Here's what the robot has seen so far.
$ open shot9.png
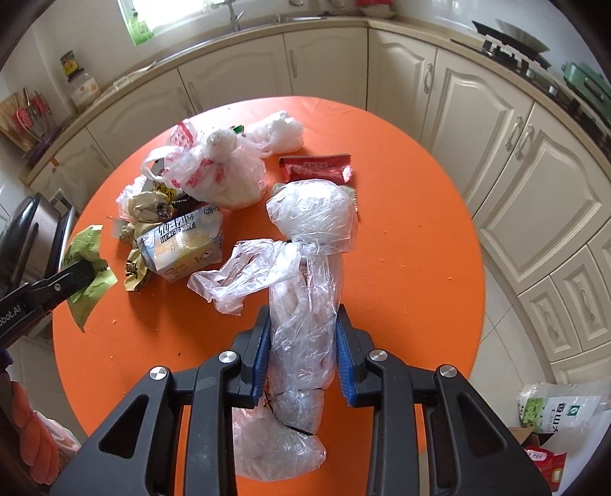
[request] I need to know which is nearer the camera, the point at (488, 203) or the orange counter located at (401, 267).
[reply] The orange counter located at (401, 267), I think.
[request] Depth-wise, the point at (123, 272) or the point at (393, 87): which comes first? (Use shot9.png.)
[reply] The point at (123, 272) is closer to the camera.
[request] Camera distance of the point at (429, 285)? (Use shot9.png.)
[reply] 159 millimeters, roughly.
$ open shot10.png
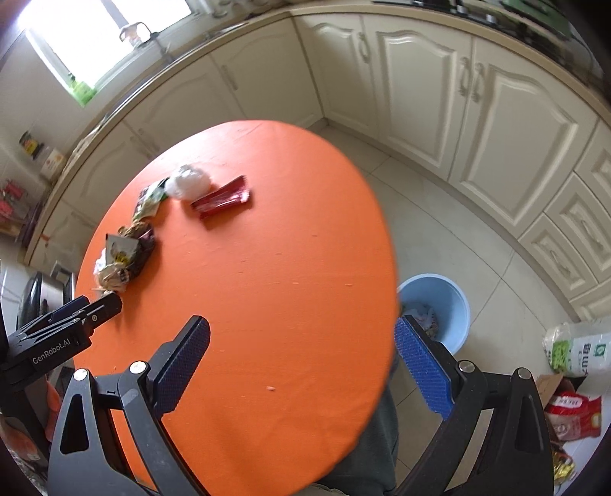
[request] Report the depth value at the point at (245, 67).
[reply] I'd estimate 749 millimeters.
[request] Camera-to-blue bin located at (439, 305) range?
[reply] 655 millimeters from the camera.
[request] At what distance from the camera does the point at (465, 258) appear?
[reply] Looks like 772 millimeters.
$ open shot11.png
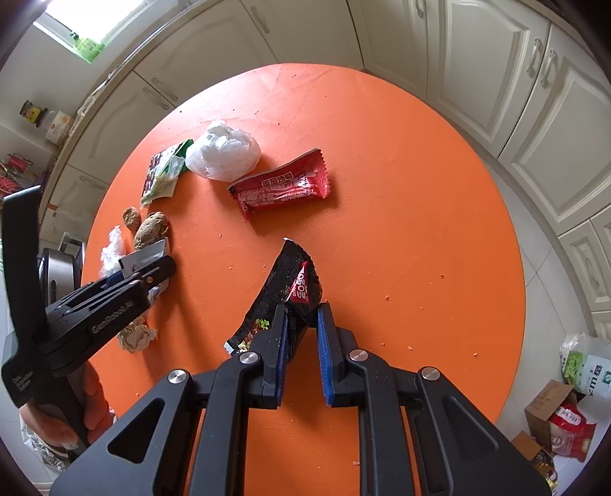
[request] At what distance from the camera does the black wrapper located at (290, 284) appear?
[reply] Looks like 118 millimeters.
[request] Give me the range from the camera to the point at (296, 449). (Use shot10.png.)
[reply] About 131 millimeters.
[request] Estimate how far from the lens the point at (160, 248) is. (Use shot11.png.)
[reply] It's roughly 179 millimeters from the lens.
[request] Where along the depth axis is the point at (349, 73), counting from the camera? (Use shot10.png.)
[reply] Maybe 780 millimeters.
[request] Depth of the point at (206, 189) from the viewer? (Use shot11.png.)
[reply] The point at (206, 189) sits about 195 millimeters away.
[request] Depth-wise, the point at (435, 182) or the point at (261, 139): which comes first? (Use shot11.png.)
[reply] That's the point at (435, 182).
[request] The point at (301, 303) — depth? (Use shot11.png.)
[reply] The point at (301, 303) sits about 111 millimeters away.
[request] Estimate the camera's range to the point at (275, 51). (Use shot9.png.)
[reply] About 667 millimeters from the camera.
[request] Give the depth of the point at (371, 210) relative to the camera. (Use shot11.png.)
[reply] About 140 millimeters from the camera.
